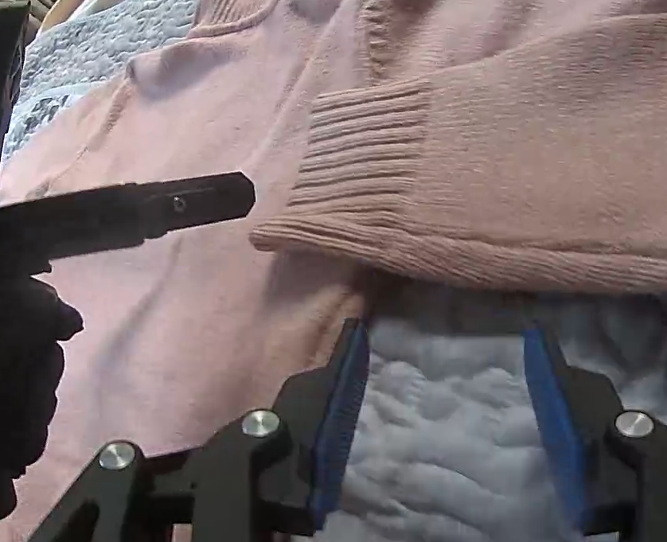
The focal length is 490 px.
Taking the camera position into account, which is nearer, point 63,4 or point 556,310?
point 556,310

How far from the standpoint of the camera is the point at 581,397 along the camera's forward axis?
0.08 meters

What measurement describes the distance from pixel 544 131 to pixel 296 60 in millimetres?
205

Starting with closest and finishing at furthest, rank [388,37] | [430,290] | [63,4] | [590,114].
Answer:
1. [590,114]
2. [430,290]
3. [388,37]
4. [63,4]

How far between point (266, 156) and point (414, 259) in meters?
0.14

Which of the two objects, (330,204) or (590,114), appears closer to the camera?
(590,114)

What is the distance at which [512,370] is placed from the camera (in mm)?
144

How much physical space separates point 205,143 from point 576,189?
270 millimetres

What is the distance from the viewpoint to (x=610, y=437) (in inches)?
2.75

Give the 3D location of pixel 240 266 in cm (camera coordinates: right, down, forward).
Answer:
(-4.8, -0.2, 24.9)

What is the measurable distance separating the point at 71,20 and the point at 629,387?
93.3 centimetres

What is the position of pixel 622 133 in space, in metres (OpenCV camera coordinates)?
(0.091, -0.043, 0.132)

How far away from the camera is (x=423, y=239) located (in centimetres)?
16.7

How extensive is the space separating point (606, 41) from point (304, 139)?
0.522 feet

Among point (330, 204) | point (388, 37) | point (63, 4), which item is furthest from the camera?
point (63, 4)

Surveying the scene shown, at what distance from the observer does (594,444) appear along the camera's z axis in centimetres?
7.1

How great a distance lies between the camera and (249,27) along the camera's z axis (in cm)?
37.0

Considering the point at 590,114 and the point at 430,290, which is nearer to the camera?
the point at 590,114

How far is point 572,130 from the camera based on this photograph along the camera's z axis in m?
0.14

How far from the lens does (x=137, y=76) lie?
1.510 ft

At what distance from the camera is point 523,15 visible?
0.625ft

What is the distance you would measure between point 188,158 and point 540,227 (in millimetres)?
273

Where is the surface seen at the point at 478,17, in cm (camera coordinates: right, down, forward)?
(6.7, -12.3, 20.7)
